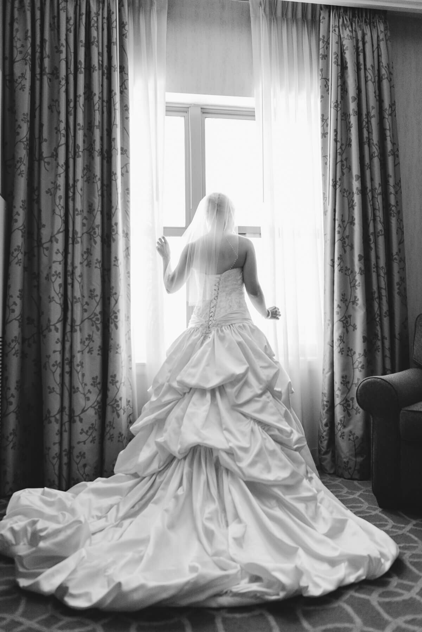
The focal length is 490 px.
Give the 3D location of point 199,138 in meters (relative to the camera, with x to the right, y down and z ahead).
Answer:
(-0.08, -1.22, 3.37)

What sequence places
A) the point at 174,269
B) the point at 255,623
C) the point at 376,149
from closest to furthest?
the point at 255,623 → the point at 174,269 → the point at 376,149

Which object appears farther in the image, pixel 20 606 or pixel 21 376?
pixel 21 376

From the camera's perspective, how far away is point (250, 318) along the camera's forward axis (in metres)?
2.46

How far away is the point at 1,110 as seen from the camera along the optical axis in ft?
9.01

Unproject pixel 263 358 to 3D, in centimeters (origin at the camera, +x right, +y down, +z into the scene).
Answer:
(24, 20, 228)

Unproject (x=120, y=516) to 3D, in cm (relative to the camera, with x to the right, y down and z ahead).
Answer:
(-36, 79, 194)

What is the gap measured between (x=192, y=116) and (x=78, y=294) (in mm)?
1520

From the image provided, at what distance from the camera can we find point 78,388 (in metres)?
2.74

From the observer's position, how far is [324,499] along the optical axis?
2.03 m

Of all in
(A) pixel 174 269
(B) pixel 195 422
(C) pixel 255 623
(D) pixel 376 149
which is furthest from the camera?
(D) pixel 376 149

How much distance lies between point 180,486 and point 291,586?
59 cm

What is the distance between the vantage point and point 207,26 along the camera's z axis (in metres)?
3.23

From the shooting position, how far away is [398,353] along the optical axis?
10.3ft

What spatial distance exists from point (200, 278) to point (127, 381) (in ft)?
2.86

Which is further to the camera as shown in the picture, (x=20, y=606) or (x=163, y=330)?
(x=163, y=330)

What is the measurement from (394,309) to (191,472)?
6.04ft

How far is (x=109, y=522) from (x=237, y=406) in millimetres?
686

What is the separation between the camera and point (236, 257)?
2404 mm

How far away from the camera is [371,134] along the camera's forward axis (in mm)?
3188

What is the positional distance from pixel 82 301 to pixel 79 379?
0.44 metres

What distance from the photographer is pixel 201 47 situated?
323 centimetres

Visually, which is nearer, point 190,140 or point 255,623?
point 255,623
